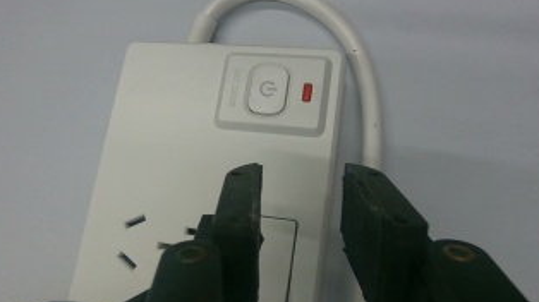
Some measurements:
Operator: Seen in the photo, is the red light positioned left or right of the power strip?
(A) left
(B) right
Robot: B
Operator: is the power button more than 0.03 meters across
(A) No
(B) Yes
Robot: A
